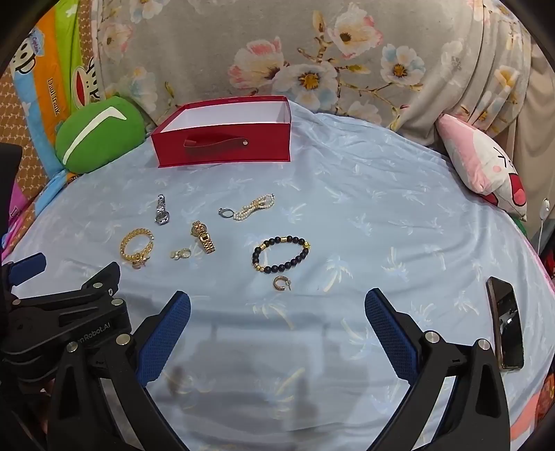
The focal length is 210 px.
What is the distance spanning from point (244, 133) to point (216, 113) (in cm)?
27.1

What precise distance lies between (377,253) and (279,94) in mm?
607

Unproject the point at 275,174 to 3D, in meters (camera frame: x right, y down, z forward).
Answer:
(-0.006, -0.117, 0.418)

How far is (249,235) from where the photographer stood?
0.289 m

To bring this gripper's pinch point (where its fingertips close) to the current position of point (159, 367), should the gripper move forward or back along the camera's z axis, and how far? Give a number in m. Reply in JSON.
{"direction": "back", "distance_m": 0.063}

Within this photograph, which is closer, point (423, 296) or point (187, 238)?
point (423, 296)

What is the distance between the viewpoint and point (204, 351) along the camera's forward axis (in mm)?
171

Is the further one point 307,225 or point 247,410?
point 307,225

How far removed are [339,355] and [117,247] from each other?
329 millimetres

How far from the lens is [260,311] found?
0.675 ft

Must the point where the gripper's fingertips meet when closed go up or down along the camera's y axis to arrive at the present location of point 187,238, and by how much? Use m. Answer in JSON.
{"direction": "up", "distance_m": 0.029}

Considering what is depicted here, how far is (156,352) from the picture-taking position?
6.7 centimetres

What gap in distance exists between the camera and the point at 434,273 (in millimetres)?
240

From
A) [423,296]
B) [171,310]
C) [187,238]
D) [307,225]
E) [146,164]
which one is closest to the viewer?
[171,310]

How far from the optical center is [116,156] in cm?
52.7

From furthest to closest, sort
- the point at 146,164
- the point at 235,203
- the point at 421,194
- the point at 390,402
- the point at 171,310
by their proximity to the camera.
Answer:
the point at 146,164 > the point at 421,194 > the point at 235,203 > the point at 390,402 > the point at 171,310

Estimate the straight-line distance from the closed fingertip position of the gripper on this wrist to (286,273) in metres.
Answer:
0.115

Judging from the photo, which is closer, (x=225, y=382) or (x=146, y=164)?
(x=225, y=382)

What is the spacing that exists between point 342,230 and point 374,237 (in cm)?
5.0

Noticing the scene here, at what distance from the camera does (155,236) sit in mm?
282

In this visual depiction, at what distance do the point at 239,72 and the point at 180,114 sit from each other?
0.229 metres

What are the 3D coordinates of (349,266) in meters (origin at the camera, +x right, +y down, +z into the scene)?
(0.086, 0.041, 0.251)

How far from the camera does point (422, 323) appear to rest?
188mm

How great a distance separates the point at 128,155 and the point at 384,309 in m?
0.728

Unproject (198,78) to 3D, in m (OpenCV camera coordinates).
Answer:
(-0.266, -0.512, 0.537)

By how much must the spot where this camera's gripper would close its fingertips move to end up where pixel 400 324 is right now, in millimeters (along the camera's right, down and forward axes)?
(50, 2, -55)

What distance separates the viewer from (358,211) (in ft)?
1.097
